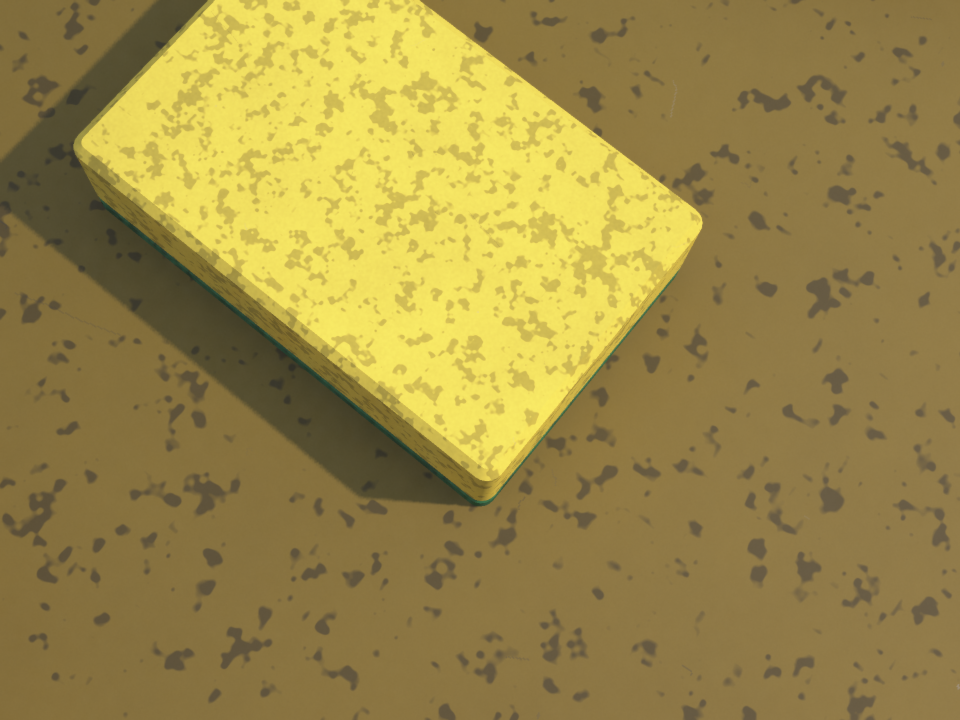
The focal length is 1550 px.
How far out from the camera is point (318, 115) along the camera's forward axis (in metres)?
0.32

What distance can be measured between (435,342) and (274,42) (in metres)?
0.07

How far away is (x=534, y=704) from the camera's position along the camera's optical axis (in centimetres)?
32.3

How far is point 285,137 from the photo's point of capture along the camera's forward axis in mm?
318

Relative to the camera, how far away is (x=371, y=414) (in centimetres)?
32.6

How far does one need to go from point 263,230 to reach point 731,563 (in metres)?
0.12

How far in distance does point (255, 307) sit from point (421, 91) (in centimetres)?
5.6

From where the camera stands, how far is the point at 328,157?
0.32 m

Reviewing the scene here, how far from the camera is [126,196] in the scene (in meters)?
0.32

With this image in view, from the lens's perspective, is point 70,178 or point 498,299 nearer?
point 498,299

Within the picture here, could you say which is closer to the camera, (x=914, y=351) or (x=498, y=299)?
(x=498, y=299)

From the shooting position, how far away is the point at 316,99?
320 mm

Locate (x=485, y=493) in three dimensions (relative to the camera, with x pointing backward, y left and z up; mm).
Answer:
(-317, -1, -27)

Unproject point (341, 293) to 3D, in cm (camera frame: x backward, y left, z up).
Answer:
(-30.9, 2.8, 1.3)

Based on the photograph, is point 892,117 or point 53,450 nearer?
point 53,450

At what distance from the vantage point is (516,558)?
1.085 feet
